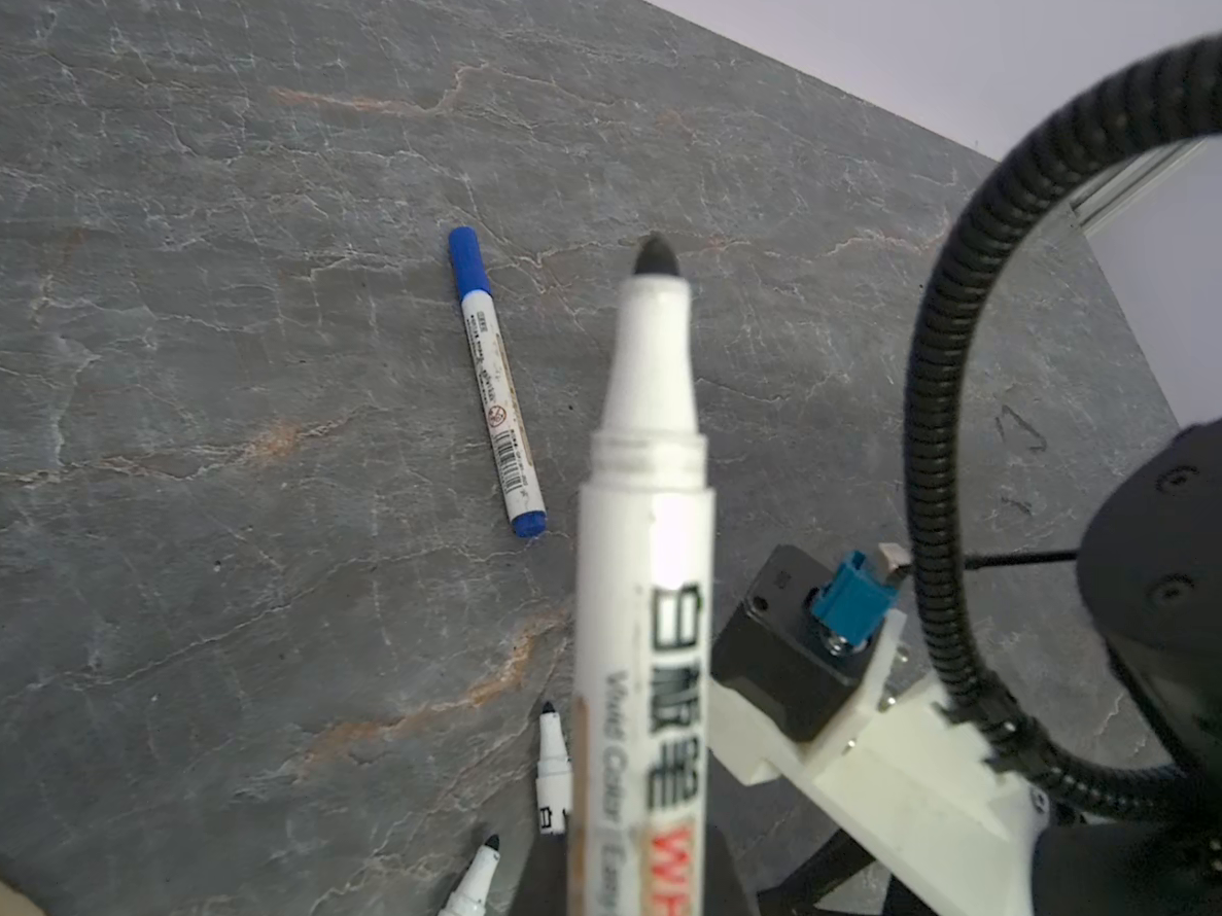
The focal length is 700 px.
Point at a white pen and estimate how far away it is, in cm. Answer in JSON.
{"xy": [649, 501], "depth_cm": 6.2}
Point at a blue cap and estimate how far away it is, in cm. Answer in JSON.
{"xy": [464, 248], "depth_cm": 30.9}
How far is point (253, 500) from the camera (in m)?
0.236
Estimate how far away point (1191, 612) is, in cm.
10.1
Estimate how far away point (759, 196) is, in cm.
44.7
